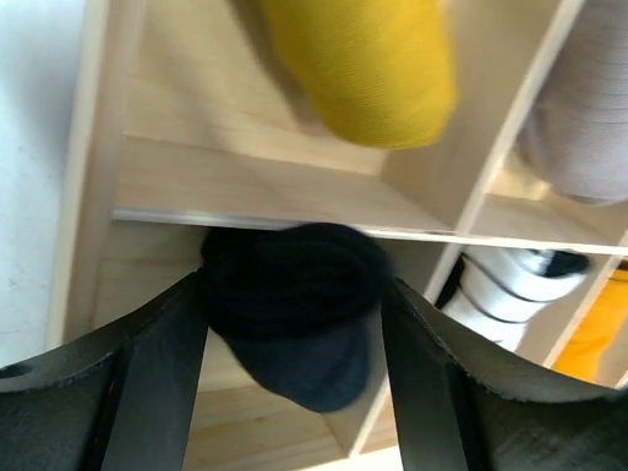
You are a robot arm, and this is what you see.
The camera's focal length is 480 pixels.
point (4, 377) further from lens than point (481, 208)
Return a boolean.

false

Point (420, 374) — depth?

It's about 0.095 m away.

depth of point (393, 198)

0.170 m from the camera.

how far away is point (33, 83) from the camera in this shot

The camera is 0.125 m from point (33, 83).

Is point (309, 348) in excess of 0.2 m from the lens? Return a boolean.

false

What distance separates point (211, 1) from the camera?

The depth is 0.133 m.

